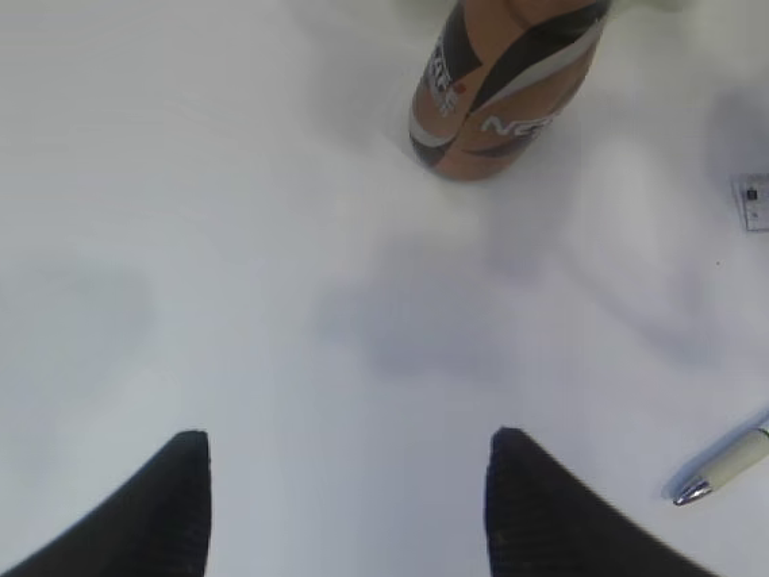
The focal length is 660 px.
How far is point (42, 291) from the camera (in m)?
0.295
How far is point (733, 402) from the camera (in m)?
0.320
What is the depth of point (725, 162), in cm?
34.6
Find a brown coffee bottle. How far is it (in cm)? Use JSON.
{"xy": [512, 60], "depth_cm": 23.3}
